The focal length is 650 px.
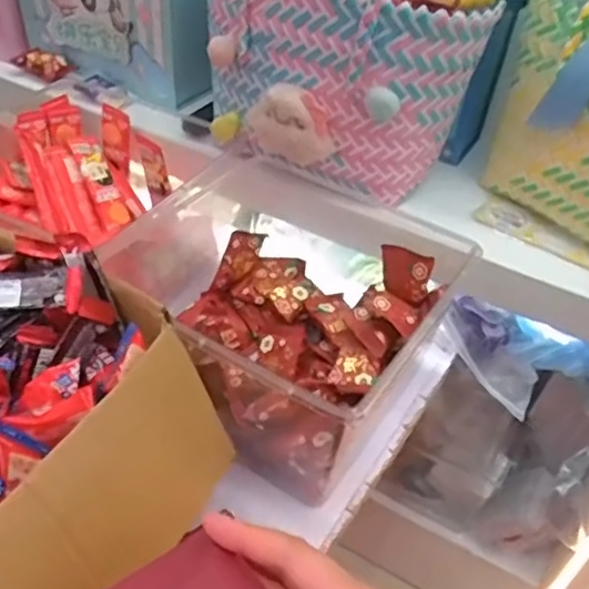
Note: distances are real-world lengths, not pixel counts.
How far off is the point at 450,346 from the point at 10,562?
1.607 feet

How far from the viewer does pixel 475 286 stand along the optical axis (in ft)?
2.213

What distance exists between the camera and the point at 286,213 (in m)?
0.714

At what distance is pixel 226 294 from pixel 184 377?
23.5 cm

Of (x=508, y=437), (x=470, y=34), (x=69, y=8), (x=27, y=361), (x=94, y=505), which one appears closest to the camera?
(x=94, y=505)

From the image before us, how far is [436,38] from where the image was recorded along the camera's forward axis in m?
0.573

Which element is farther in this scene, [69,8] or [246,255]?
[69,8]

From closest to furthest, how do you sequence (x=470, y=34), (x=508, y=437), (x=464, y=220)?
1. (x=470, y=34)
2. (x=464, y=220)
3. (x=508, y=437)

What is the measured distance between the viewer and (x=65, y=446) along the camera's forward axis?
0.367 metres

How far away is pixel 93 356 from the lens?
46.5 cm

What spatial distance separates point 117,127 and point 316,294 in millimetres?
312

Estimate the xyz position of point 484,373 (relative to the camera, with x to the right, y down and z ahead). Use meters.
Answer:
(0.205, 0.085, 0.706)

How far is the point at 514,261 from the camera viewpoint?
0.632 metres

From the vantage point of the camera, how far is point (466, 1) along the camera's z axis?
1.977 ft

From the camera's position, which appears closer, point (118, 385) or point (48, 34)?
point (118, 385)

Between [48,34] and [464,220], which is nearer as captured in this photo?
[464,220]

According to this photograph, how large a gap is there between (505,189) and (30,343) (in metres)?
0.514

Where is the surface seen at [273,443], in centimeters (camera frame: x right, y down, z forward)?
(-1.7, 11.9, 52.2)

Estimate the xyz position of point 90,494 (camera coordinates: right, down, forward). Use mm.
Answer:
(-119, 116, 380)

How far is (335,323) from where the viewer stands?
652 millimetres

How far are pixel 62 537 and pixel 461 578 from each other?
0.770 m

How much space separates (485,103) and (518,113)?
0.511 feet

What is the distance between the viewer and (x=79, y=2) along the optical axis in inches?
31.10
